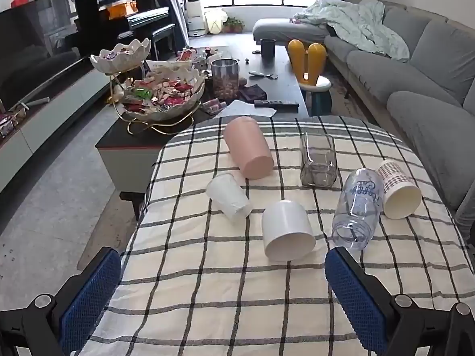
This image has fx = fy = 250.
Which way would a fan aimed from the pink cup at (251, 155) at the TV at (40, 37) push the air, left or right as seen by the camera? Left.
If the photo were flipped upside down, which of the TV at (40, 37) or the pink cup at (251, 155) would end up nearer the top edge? The pink cup.
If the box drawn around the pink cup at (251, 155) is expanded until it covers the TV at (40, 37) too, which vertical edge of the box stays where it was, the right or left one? Right.
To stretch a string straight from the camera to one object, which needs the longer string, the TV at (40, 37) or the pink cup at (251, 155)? The TV.
